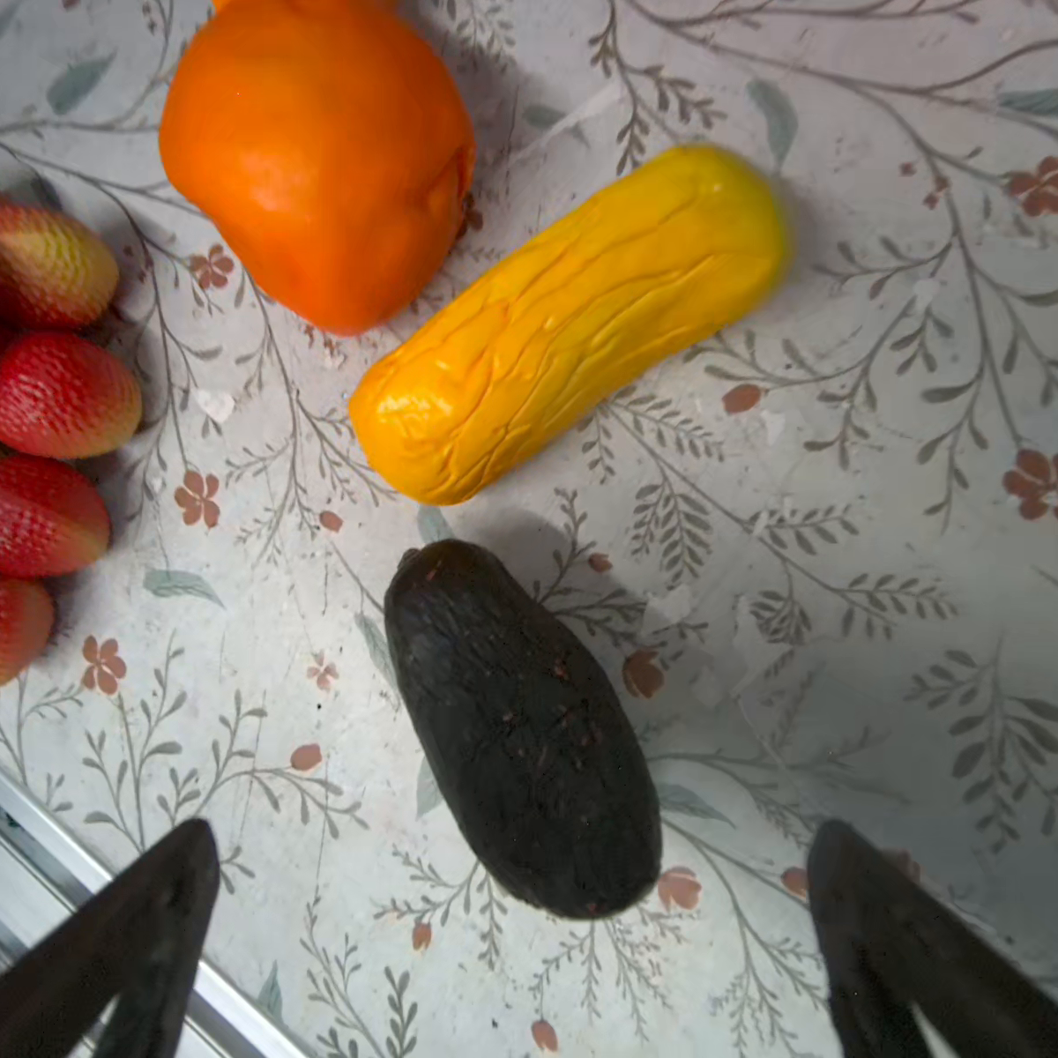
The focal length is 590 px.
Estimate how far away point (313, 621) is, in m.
0.191
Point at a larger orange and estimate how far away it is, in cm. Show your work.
Pixel: (318, 134)
Opposite edges: (220, 231), (432, 52)
Size in the image = sqrt((432 - 220)^2 + (231 - 52)^2) = 277 px
Actual size ≈ 6.3 cm
Distance = focal length * actual size / size in the image = 590 * 6.3 / 277 = 13.4 cm
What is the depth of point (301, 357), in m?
0.196
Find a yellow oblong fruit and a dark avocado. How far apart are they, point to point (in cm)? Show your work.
Yellow oblong fruit: pixel (665, 258), depth ≈ 13.7 cm
Dark avocado: pixel (524, 729), depth ≈ 13.2 cm
Offset across the image ≈ 10.5 cm
Depth offset = 13.7 - 13.2 = 0.5 cm
Total distance = sqrt(offset across the image^2 + depth offset^2) = sqrt(10.5^2 + 0.5^2) = 10.5 cm
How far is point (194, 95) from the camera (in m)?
0.130
